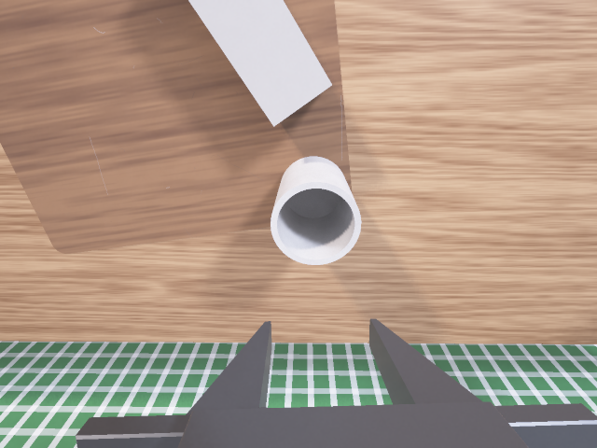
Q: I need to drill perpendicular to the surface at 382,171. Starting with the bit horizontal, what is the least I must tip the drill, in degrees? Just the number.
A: 90
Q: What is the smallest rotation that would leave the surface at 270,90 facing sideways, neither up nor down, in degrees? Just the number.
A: 90
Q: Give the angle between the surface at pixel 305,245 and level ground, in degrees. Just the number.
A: 90
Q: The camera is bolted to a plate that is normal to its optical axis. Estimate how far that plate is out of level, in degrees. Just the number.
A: 23
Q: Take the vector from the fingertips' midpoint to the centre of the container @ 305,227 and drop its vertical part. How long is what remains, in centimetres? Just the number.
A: 0.8
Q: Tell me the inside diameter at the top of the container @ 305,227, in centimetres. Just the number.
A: 4.8
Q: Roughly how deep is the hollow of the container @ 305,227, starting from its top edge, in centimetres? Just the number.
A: 7.0
